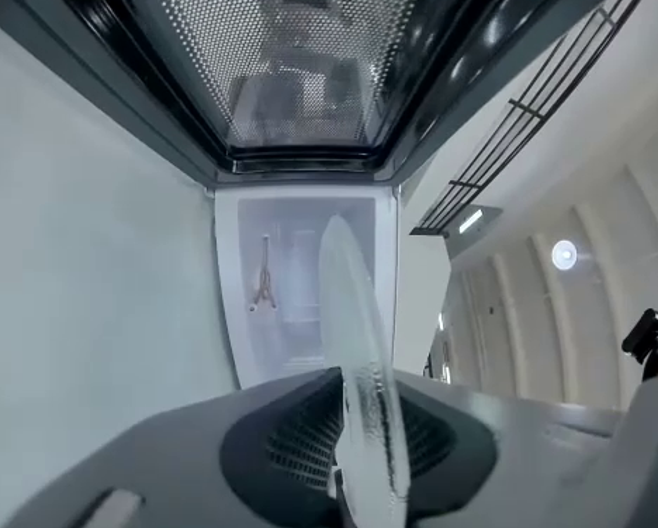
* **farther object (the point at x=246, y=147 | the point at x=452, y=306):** the point at x=452, y=306
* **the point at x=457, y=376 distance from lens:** 4.75 meters
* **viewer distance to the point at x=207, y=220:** 0.28 meters
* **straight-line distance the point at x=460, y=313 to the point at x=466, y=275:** 1.05 meters
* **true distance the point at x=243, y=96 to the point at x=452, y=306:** 6.15 meters
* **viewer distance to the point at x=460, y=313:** 4.95 meters
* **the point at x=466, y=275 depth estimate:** 4.86 meters
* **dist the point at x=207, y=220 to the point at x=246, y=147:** 0.13 meters
